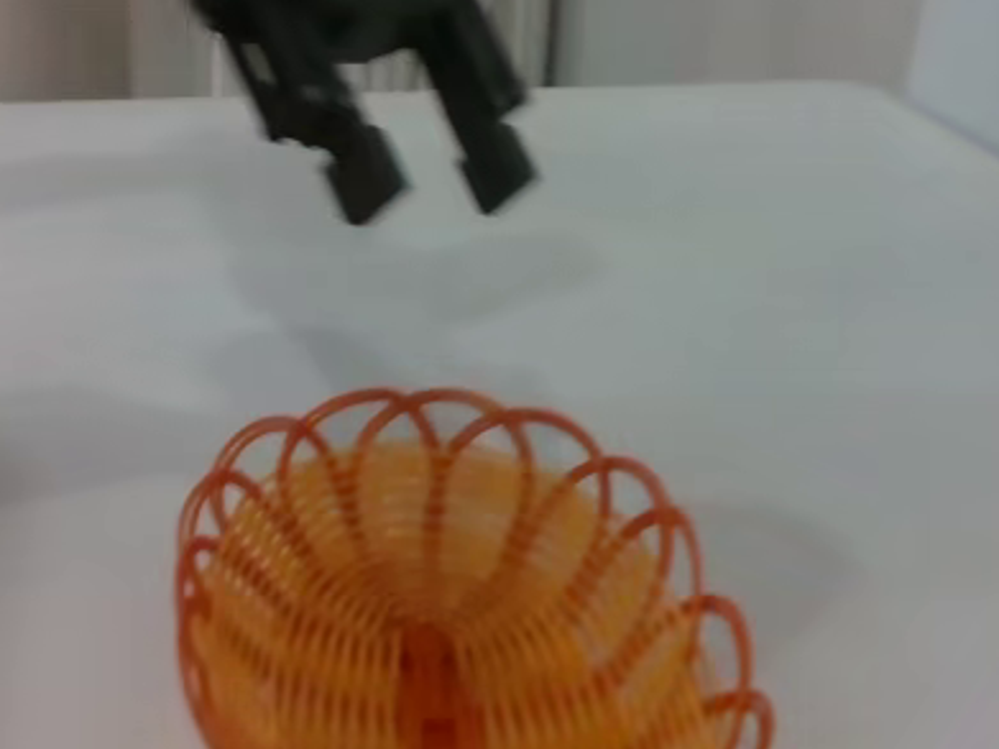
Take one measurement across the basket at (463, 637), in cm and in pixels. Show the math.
Physical span ≈ 12.5 cm
Edges: (177, 614), (739, 614)
Span in pixels = 739 - 177 = 562 px
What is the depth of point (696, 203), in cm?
71.0
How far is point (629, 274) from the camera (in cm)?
62.8
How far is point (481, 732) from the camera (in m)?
0.364
